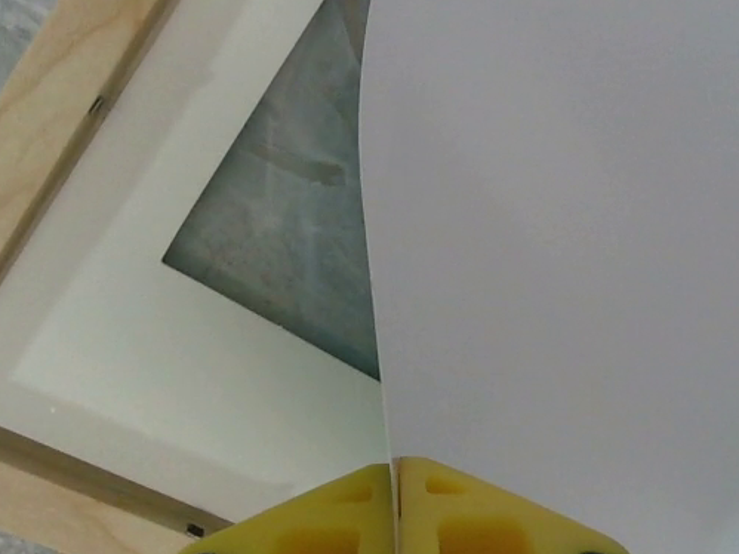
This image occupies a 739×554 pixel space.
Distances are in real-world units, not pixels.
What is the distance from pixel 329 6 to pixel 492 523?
0.12 meters

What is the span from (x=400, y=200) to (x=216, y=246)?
4.6 centimetres

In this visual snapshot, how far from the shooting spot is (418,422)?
5.62 inches

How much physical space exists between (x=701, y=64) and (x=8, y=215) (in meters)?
0.17

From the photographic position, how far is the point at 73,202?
0.431 feet

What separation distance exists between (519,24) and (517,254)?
0.179 ft

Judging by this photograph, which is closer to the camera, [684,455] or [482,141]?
[482,141]

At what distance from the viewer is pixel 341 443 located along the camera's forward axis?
0.16 meters

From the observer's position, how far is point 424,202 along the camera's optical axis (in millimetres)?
137

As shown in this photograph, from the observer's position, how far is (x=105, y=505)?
13.7 centimetres

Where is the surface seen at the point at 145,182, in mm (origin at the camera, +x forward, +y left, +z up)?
(135, 52, 22)

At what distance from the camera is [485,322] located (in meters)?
0.14

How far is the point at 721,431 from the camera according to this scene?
0.520ft

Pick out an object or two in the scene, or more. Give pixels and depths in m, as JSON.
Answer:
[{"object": "cream mat", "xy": [168, 360], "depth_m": 0.144}]

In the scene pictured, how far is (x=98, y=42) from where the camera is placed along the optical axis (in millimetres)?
119

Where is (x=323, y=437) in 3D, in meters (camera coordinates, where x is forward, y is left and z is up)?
(0.157, 0.012, -0.043)
